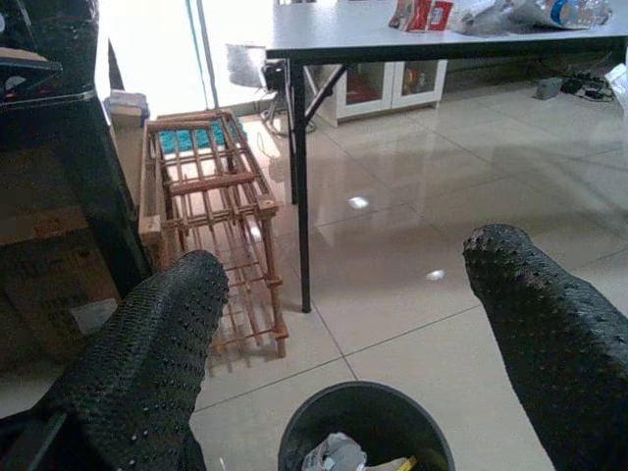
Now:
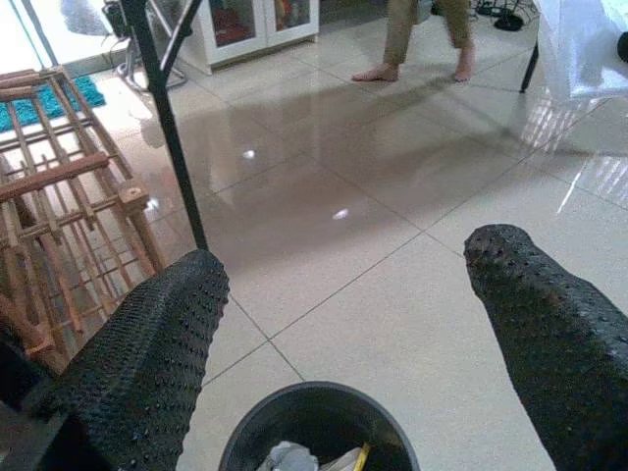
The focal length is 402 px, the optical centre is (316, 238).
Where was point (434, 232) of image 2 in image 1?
hidden
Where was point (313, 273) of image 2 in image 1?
[396, 309]
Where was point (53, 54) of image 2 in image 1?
[217, 100]
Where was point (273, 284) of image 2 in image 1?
[358, 311]
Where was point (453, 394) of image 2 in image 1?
[515, 453]
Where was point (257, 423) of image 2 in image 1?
[324, 407]
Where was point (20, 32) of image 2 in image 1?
[199, 82]
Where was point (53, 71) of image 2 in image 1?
[224, 112]
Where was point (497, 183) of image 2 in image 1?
[603, 261]
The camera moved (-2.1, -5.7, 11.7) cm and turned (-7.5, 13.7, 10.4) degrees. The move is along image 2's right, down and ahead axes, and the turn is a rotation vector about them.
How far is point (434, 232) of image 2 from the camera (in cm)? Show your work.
Same point in image 1: hidden, so can't triangulate
Depth by eye ≈ 109.1 cm
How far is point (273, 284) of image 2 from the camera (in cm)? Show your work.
Same point in image 1: (358, 311)
Lens distortion: small
Corrected for the turn = (358, 311) rotated by (7.5, -13.7, -10.4) degrees = (269, 258)
Disparity in y = 258 − 284 = -26 px
Pixels from centre = 258 − 238 = 20 px
Depth = (focal length × move down − pixels from centre × move ahead) ÷ disparity = (402 × (-5.7) − 20 × 11.7) ÷ (-26) = (-2291.4 − 234) ÷ (-26) = -2525.4 ÷ (-26) = 97.1 cm
